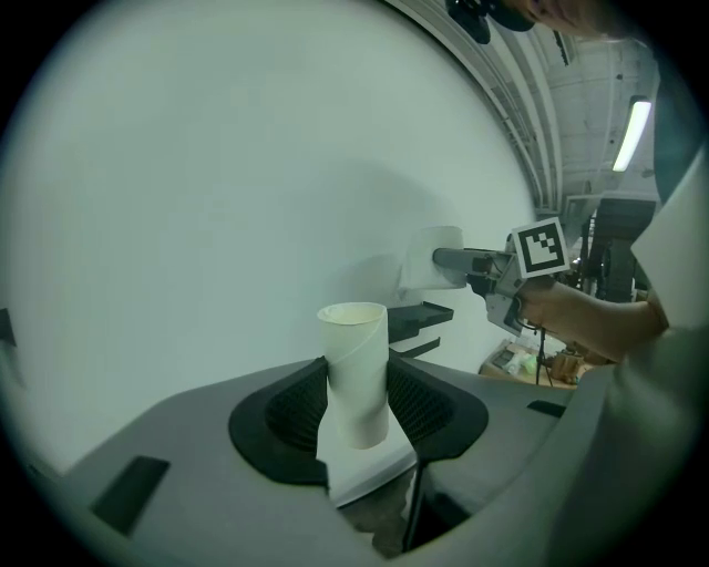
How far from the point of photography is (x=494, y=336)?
2.948 feet

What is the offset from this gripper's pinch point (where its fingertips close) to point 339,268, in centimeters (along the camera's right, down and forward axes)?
(-3.5, -7.8, 18.2)

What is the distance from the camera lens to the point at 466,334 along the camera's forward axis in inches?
24.37

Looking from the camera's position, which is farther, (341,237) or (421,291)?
(421,291)

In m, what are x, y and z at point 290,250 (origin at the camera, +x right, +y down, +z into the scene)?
(-0.098, -0.049, 0.245)

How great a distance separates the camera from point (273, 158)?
8.08 inches

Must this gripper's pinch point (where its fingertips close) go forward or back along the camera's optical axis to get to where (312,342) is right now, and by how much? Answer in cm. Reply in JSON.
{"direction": "forward", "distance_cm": 17.5}

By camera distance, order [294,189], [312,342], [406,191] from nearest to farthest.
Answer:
1. [294,189]
2. [312,342]
3. [406,191]

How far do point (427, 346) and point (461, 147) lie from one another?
28.78 inches

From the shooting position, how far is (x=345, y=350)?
0.09 metres

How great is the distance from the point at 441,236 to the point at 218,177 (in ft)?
1.14

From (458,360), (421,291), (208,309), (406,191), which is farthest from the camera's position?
(458,360)

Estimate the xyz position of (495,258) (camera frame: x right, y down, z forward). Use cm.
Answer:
(19.2, -3.3, 18.8)

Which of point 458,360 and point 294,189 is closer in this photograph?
point 294,189

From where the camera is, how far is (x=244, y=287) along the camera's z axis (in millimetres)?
217

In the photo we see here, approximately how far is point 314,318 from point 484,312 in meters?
0.84

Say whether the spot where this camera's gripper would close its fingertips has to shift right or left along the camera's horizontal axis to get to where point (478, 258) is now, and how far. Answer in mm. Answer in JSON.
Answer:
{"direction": "right", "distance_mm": 164}

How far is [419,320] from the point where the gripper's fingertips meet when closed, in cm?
20.8

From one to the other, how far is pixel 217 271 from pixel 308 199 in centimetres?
17.3

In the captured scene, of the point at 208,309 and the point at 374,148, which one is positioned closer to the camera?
the point at 208,309

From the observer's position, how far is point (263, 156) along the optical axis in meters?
0.20

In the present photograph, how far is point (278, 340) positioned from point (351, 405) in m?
0.20

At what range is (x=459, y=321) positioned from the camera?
558 millimetres

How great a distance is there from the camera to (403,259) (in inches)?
14.54

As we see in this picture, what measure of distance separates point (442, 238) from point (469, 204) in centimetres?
45.8

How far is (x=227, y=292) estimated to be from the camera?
206 mm

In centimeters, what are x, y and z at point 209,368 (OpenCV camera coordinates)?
(-22.8, 13.5, 19.7)
